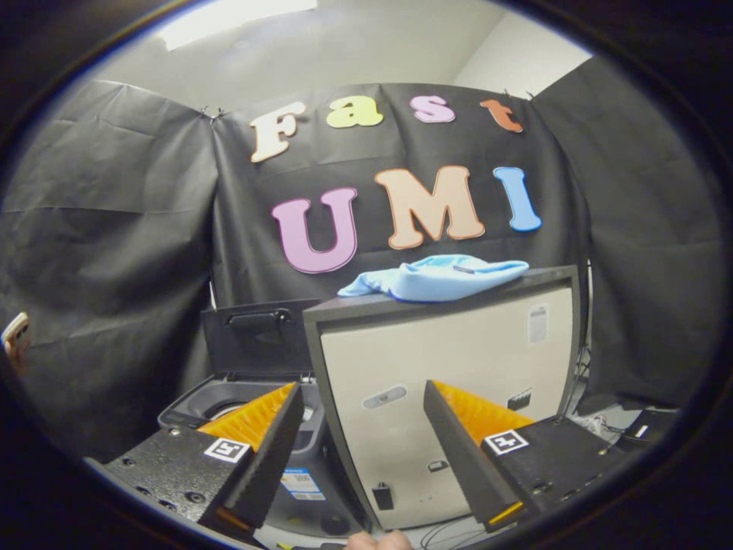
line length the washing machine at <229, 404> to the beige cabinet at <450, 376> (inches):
23
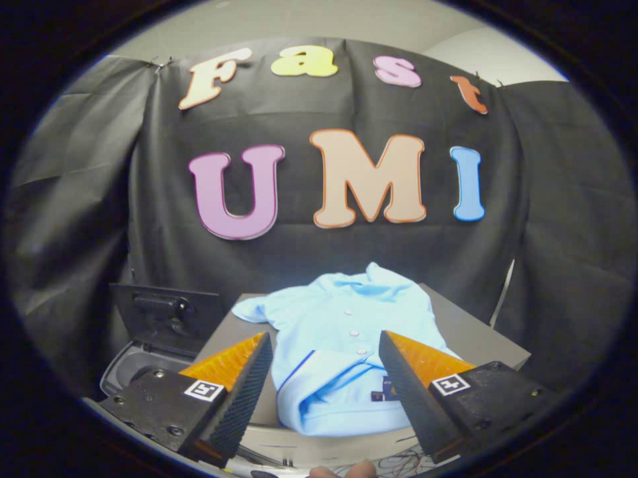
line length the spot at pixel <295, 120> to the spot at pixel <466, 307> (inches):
37
